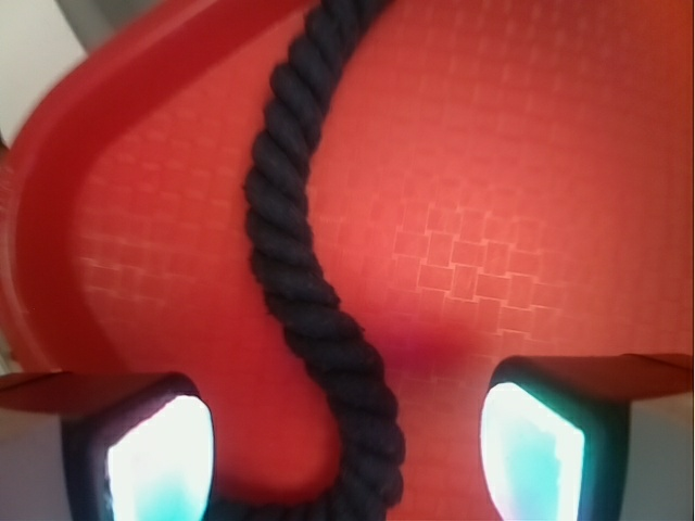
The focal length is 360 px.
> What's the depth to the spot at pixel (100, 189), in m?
0.107 meters
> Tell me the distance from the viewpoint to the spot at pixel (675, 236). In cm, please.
10.4 centimeters
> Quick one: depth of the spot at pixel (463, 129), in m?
0.107 meters
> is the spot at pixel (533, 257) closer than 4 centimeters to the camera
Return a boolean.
False
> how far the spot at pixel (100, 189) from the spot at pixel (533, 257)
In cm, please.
13.4 centimeters
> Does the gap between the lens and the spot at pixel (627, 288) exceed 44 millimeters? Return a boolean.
True
